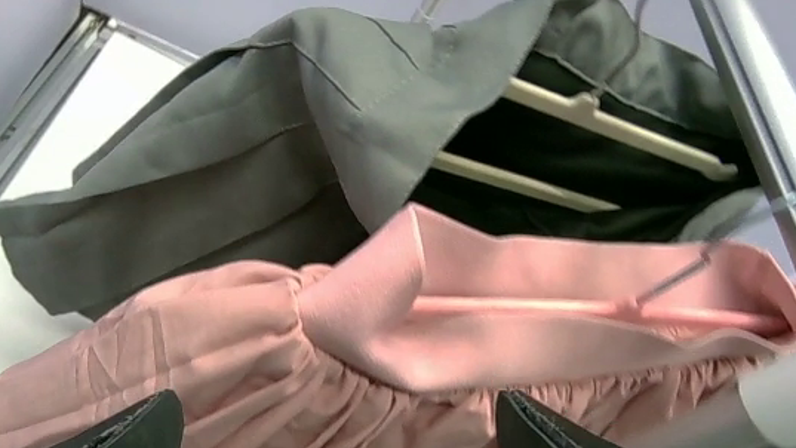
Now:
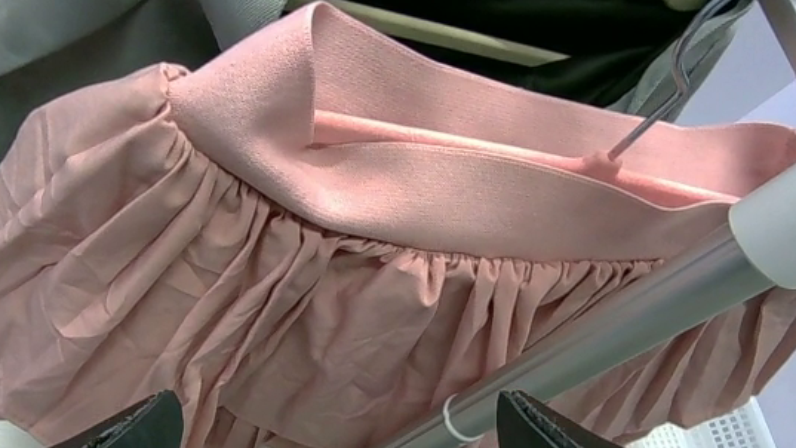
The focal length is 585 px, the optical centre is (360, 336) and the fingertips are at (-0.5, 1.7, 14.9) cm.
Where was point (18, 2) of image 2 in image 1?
[168, 130]
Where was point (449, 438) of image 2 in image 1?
out of view
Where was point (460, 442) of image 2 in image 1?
out of view
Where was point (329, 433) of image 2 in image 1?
out of view
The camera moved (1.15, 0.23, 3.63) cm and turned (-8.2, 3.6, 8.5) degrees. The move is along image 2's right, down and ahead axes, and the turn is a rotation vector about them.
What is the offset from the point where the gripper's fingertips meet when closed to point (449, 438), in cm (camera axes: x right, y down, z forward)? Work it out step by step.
Same point in image 1: out of view, so can't triangulate
Estimated depth ≈ 25.1 cm
Right of the camera = (x − centre x) × depth ÷ focal length = (449 − 360) × 25.1 ÷ 585 = 3.8 cm
Down from the camera = (y − centre y) × depth ÷ focal length = (438 − 336) × 25.1 ÷ 585 = 4.4 cm
From the fingertips = (right, down, depth) − fingertips = (3.8, 4.4, 25.1) − (-0.5, 1.7, 14.9) = (4.3, 2.7, 10.2) cm
Between the fingers? no
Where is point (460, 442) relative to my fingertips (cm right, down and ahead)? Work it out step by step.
Same point in image 1: out of view, so can't triangulate
Estimated depth ≈ 25.1 cm
Right of the camera = (x − centre x) × depth ÷ focal length = (460 − 360) × 25.1 ÷ 585 = 4.3 cm
Down from the camera = (y − centre y) × depth ÷ focal length = (442 − 336) × 25.1 ÷ 585 = 4.5 cm
From the fingertips = (right, down, depth) − fingertips = (4.3, 4.5, 25.1) − (-0.5, 1.7, 14.9) = (4.8, 2.8, 10.2) cm
Between the fingers? no
